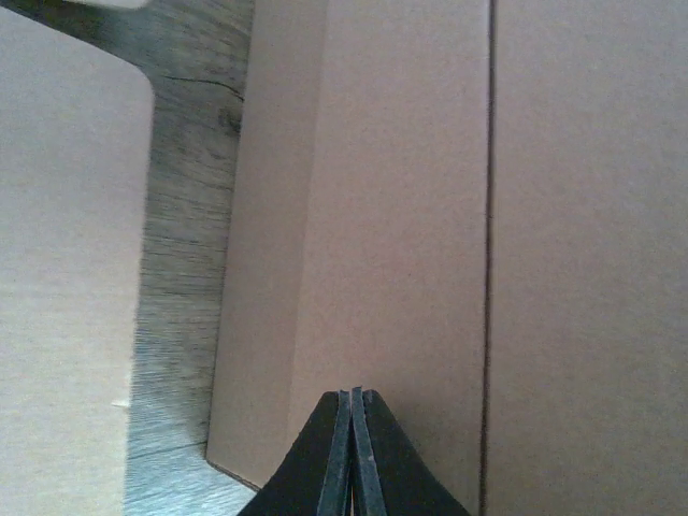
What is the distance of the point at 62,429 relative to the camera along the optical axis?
121mm

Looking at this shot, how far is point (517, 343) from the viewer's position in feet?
0.32

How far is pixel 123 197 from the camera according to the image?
0.14 metres

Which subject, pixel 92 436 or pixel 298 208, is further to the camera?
pixel 298 208

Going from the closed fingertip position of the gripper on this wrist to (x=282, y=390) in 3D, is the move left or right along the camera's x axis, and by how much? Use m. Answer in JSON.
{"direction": "left", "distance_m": 0.023}

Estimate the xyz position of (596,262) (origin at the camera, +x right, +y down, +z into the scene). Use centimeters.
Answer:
(5.3, 0.0, 9.0)

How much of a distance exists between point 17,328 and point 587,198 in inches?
6.06

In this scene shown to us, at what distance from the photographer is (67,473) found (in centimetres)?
12.0

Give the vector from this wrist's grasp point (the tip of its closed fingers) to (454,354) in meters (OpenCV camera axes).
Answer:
(0.026, -0.012, 0.010)

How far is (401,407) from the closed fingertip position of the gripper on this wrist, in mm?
21

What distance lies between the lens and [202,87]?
178 millimetres

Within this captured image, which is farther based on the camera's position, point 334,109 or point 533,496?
point 334,109

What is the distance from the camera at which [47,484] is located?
0.388 feet

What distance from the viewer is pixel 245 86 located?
192mm

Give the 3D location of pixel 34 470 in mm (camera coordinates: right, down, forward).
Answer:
(-88, 59, 117)

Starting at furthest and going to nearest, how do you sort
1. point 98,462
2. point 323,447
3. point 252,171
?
1. point 252,171
2. point 98,462
3. point 323,447

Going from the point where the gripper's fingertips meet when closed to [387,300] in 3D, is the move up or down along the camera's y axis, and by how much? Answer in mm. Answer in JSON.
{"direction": "up", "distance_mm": 24}

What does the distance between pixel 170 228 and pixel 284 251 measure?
0.155ft

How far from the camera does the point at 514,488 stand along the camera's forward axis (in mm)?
91

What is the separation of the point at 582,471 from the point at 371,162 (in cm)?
9.8

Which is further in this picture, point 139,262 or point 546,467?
point 139,262

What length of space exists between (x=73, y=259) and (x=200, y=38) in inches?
4.32

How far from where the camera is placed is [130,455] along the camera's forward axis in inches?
5.89

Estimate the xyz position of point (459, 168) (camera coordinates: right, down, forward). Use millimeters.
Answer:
(30, -25, 113)

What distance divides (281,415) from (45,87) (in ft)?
0.42

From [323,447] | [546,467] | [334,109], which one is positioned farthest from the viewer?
[334,109]
